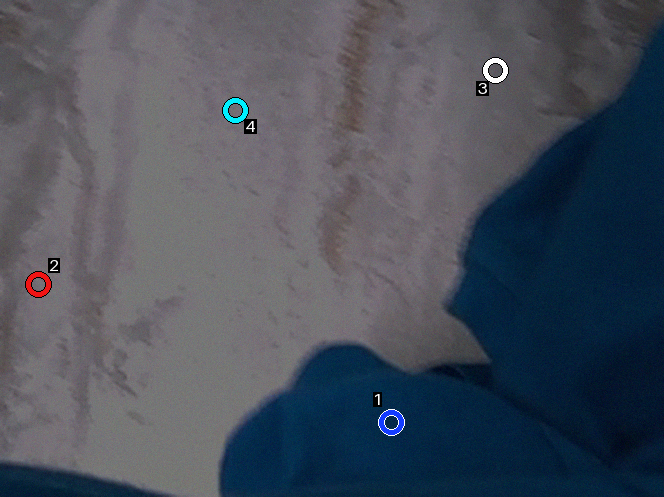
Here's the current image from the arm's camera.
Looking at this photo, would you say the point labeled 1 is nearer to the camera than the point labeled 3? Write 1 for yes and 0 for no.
1
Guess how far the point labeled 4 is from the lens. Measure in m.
0.342 meters
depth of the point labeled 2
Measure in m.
0.342 meters
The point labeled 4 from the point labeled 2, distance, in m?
0.103 meters
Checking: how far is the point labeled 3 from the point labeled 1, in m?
0.148 meters
